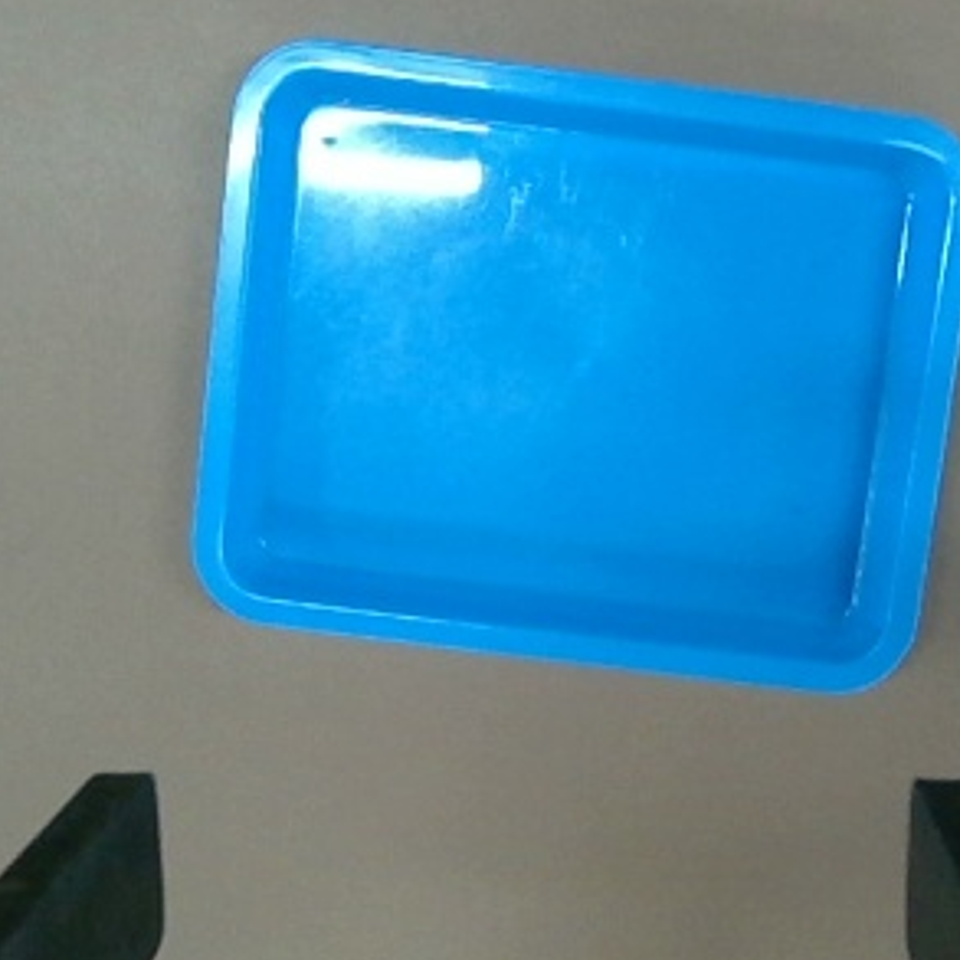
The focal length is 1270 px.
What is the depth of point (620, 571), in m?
0.61
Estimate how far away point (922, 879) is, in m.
0.14
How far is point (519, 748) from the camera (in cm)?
61.7
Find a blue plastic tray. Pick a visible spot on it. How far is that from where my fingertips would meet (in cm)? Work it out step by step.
Where the fingertips would meet: at (533, 848), depth ≈ 16.4 cm
Blue plastic tray: at (584, 355), depth ≈ 59.8 cm
Ahead = object depth - fingertip depth = 59.8 - 16.4 = 43.4 cm
Right of the fingertips ≈ -0.3 cm
Down from the fingertips ≈ -6.8 cm
Straight-line distance = sqrt(ahead^2 + right^2 + down^2) = sqrt(43.4^2 + (-0.3)^2 + (-6.8)^2) = 43.9 cm
